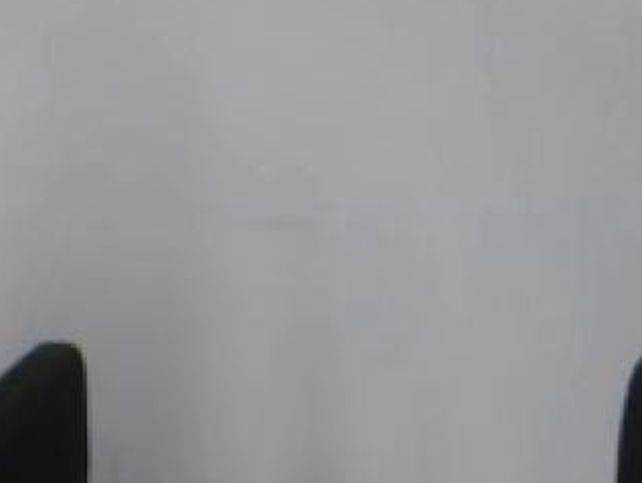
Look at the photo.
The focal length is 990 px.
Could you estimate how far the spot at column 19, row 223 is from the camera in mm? Depth: 397 mm.
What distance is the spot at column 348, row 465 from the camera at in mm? About 346 mm from the camera.
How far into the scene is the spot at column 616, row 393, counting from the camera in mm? 361 mm, roughly.
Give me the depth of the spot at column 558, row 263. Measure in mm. It's roughly 389 mm from the lens.
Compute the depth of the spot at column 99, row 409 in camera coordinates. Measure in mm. The spot at column 99, row 409 sits about 356 mm away.
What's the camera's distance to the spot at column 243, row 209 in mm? I'd estimate 402 mm.
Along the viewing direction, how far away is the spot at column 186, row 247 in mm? Maybe 392 mm.
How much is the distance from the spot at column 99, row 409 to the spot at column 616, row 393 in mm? roughly 182 mm
